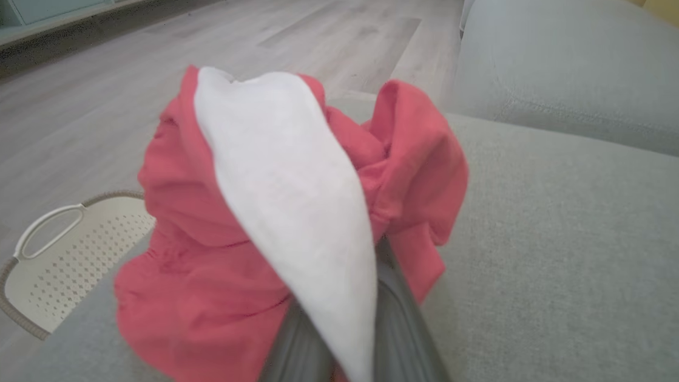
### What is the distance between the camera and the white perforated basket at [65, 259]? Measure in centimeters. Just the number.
50

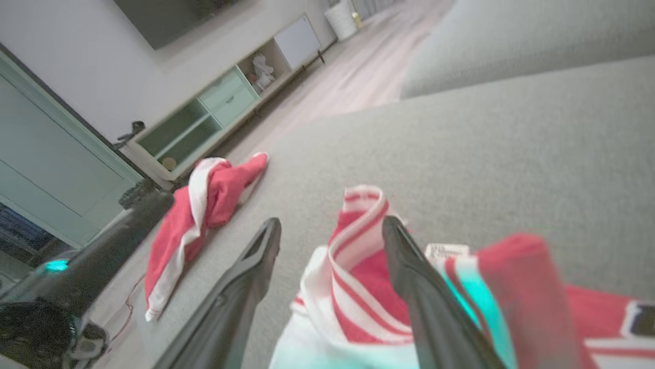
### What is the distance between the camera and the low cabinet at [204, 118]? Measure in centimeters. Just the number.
199

